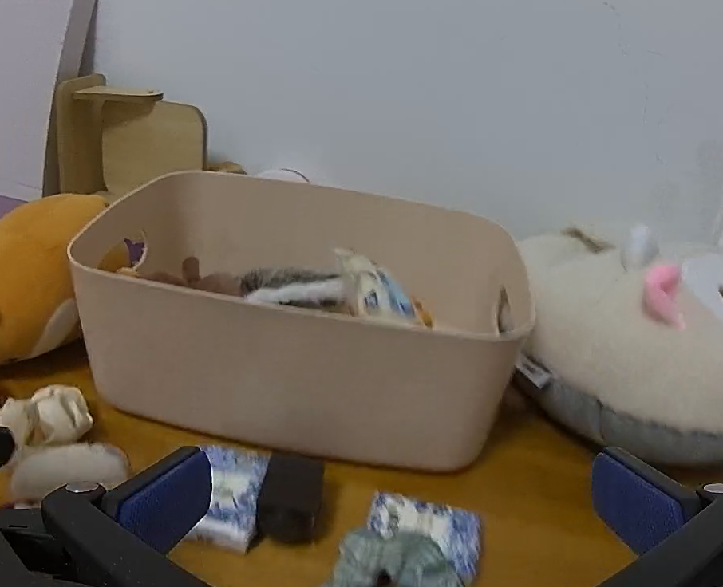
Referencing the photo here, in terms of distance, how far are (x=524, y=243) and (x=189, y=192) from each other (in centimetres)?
30.8

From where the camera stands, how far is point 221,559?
30.2 centimetres

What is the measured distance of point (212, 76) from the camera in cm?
66.2

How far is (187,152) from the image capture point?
2.084 ft

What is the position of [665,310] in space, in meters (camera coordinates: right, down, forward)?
(0.195, 0.010, 0.349)

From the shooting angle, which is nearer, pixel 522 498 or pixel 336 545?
pixel 336 545

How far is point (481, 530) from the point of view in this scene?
0.34 meters

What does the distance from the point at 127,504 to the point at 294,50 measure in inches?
24.09

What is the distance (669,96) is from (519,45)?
0.16 meters

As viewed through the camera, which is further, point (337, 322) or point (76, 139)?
point (76, 139)

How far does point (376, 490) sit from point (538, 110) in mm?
418

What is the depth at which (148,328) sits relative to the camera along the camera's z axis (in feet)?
1.10

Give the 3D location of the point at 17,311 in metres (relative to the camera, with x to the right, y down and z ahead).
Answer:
(-0.242, 0.010, 0.370)

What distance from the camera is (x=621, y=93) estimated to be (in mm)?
545

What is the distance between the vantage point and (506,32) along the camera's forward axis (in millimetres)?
554

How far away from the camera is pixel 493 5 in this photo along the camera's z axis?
0.55 metres

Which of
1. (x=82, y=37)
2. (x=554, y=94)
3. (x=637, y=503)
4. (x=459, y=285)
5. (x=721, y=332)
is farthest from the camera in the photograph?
(x=82, y=37)

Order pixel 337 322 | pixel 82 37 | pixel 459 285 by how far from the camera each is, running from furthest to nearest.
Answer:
pixel 82 37, pixel 459 285, pixel 337 322

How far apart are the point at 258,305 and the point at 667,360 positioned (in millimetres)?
252

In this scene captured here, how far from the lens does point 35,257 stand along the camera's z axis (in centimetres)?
38.8

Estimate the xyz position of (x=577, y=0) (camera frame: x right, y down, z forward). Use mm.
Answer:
(210, -296, 518)

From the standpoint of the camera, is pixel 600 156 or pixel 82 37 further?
pixel 82 37
